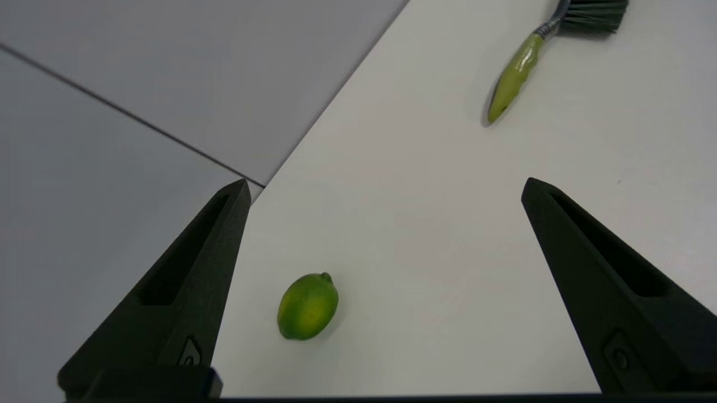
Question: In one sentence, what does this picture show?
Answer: A green fruit that looks like a lime and a green-handled brush lie on a white surface, with the dark fingers of a gripper at the left and right edges of the view.

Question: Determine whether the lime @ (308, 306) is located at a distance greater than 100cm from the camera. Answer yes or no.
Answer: no

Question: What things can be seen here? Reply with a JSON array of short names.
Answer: ["green lime-like fruit", "brush with green handle", "white surface", "grey panels", "dark gripper fingers"]

